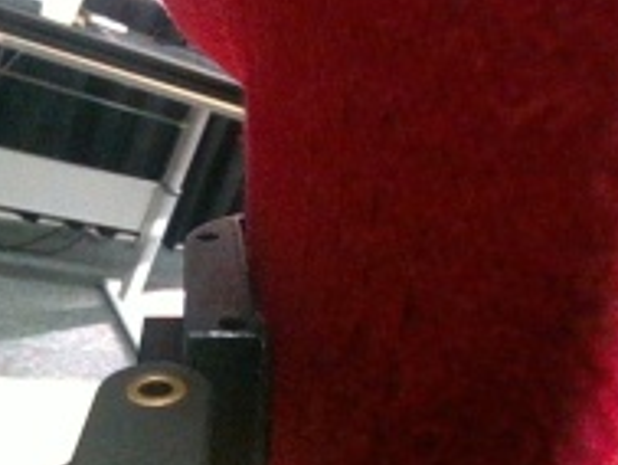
### Of point (246, 355) and the red fabric @ (472, 237), which sits deeper in the scene?
(A) point (246, 355)
(B) the red fabric @ (472, 237)
A

### Of point (295, 299) and point (485, 60), which sits deeper in the scene?
(A) point (485, 60)
(B) point (295, 299)
B

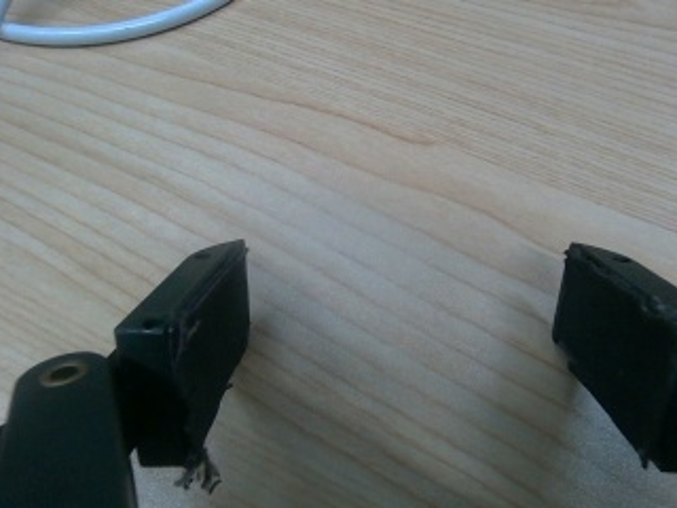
### Of point (542, 314) and the table @ (417, 138), which sits deeper in the scene?
(A) point (542, 314)
(B) the table @ (417, 138)
B

### Of point (504, 255) and point (39, 123), which sits deeper in the scene?
(A) point (39, 123)
(B) point (504, 255)
A

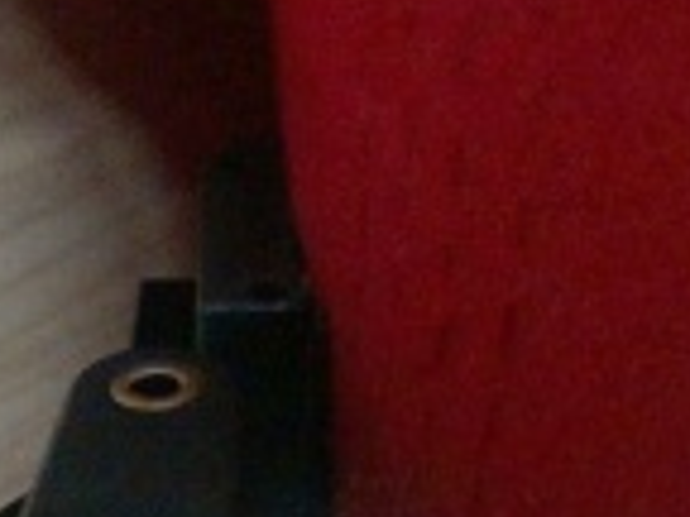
### Of point (280, 265) and point (21, 299), which sits deeper in the scene?
(A) point (21, 299)
(B) point (280, 265)
A

### Of point (45, 98) and point (318, 418), which sits deeper in the scene?
(A) point (45, 98)
(B) point (318, 418)
A

